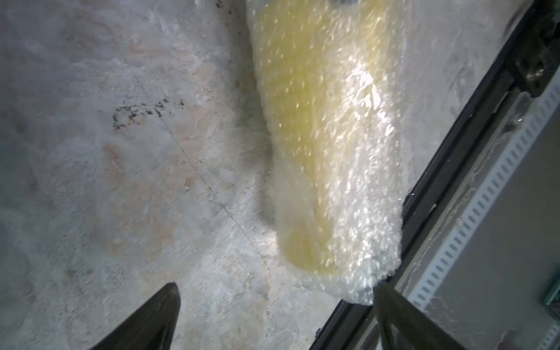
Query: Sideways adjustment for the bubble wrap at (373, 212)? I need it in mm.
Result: 64 to the right
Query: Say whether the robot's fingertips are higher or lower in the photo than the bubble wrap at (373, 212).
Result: Lower.
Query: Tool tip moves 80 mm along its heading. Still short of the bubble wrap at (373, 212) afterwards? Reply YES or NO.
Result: NO.
